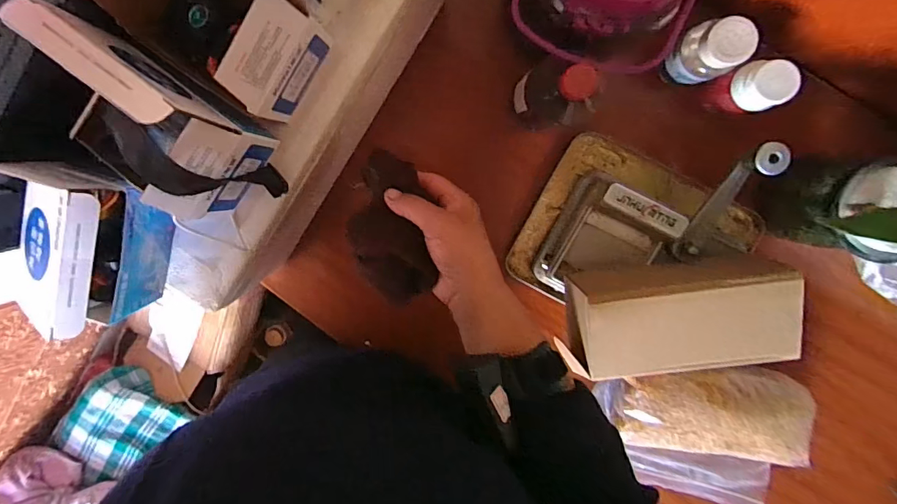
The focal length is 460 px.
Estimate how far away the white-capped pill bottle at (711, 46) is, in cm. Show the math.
Edge pixels: (664, 73), (758, 29)
Actual size ≈ 10.6 cm
Size in pixels = √((758 - 664)² + (73 - 29)²) = 104 px
Depth = focal length · actual size / size in pixels = 460 · 10.6 / 104 = 46.9 cm
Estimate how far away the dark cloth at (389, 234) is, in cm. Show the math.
Edge pixels: (388, 150), (394, 303)
Actual size ≈ 13.2 cm
Size in pixels = √((394 - 388)² + (303 - 150)²) = 153 px
Depth = focal length · actual size / size in pixels = 460 · 13.2 / 153 = 39.7 cm
